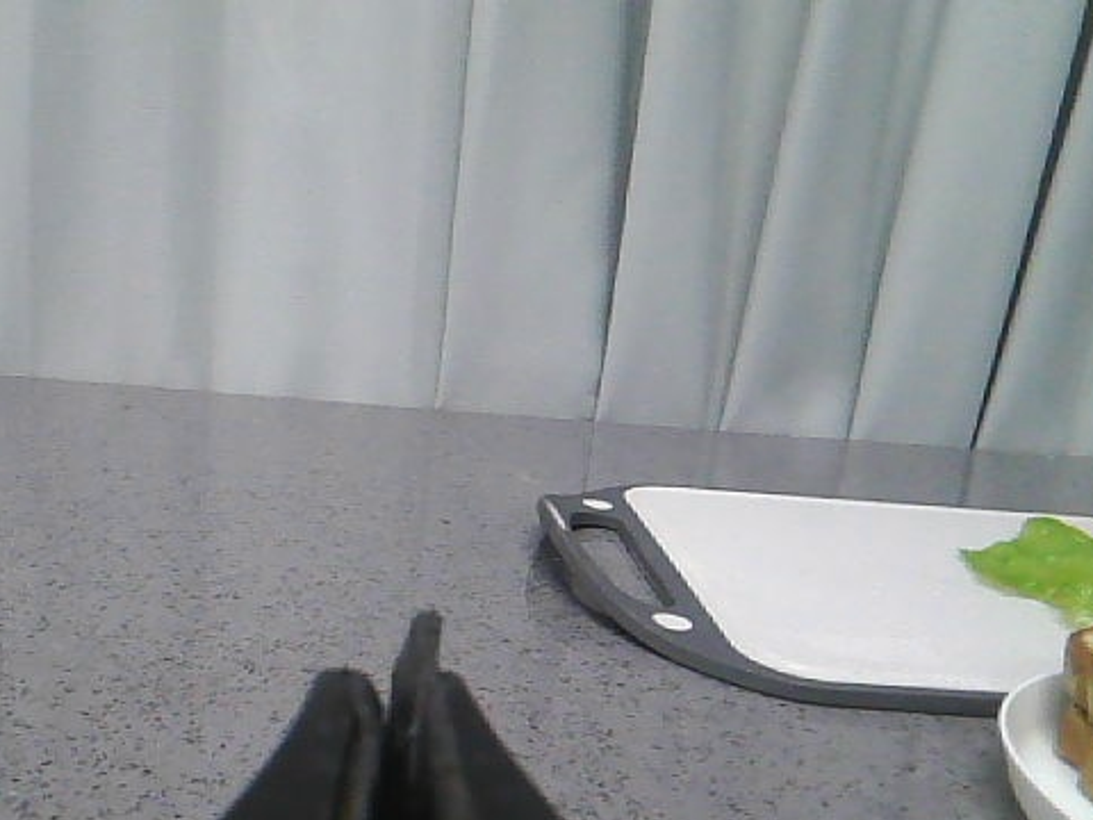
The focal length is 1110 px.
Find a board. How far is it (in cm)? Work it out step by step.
Location: (809, 581)
Edges: (568, 581), (1061, 620)
Size in pixels = sqrt((1061 - 568)^2 + (620 - 581)^2) = 495 px
Real size: about 20.9 cm
Depth = focal length * real size / size in pixels = 1110 * 20.9 / 495 = 46.9 cm
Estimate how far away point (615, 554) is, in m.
0.526
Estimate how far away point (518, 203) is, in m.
0.746
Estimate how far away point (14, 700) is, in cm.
34.9
